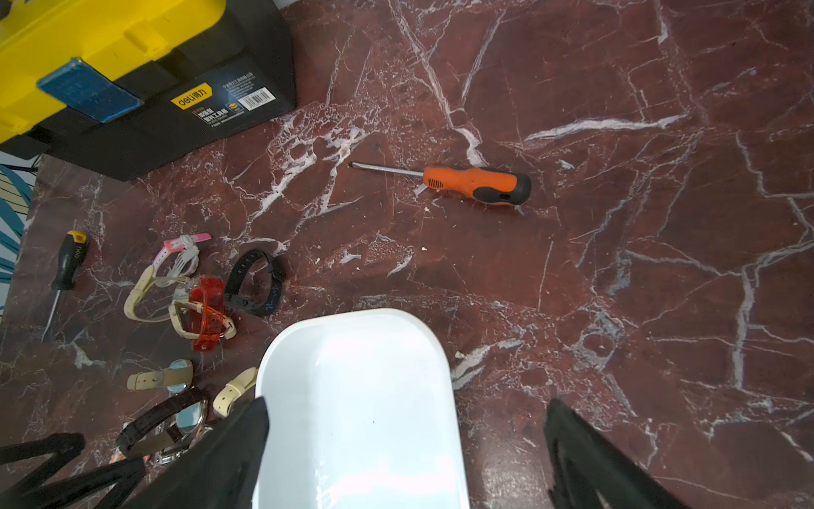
is the gripper right of the orange screwdriver at 475,183?
no
Gripper stays still; the storage box at 362,397 moves. Left or right in the image to align?
right
Would the gripper's fingertips stop short of the storage box at 362,397 on a forward move of 90 millimeters?
yes
To get the orange screwdriver at 475,183 onto the storage box at 362,397, is the required image direction down or up?
down
